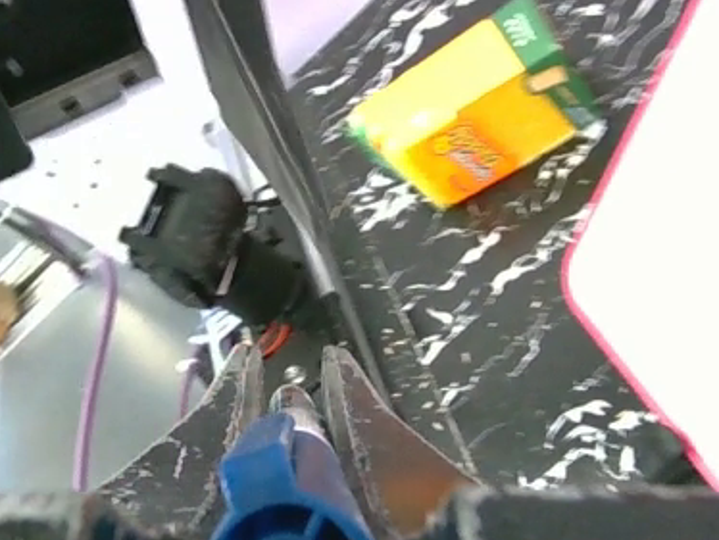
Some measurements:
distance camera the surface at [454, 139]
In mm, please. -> ~492 mm
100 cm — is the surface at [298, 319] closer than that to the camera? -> yes
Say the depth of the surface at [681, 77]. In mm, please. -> ~356 mm
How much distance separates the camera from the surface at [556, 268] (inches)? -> ~18 in
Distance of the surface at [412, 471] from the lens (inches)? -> ~3 in
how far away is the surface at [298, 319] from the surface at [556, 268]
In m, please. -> ~0.20 m
